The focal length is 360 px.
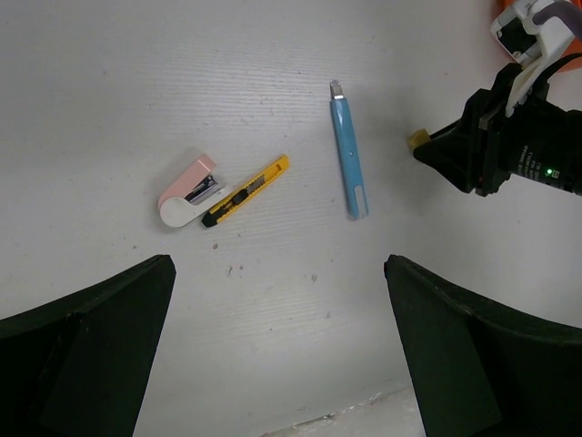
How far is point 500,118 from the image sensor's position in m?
0.284

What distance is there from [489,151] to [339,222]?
0.153m

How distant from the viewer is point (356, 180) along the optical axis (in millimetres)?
368

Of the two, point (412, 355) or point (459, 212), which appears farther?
point (459, 212)

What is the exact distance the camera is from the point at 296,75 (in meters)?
0.346

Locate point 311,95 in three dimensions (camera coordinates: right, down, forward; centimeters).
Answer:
(1.8, -12.8, 35.3)

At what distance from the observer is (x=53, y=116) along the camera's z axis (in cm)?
28.1

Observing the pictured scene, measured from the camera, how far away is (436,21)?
1.297ft

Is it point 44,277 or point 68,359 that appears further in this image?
point 44,277

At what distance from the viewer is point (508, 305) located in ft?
1.564

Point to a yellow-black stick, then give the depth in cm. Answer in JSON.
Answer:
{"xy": [245, 189], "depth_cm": 33.3}

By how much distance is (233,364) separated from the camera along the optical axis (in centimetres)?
35.1

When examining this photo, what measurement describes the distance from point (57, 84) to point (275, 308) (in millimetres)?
271

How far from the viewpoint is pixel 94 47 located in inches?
11.26

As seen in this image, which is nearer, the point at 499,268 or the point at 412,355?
the point at 412,355

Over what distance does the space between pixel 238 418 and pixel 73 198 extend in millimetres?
260

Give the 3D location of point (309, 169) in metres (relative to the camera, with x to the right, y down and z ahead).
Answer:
(0.016, -0.054, 0.360)

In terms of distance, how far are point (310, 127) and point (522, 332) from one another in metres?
0.312
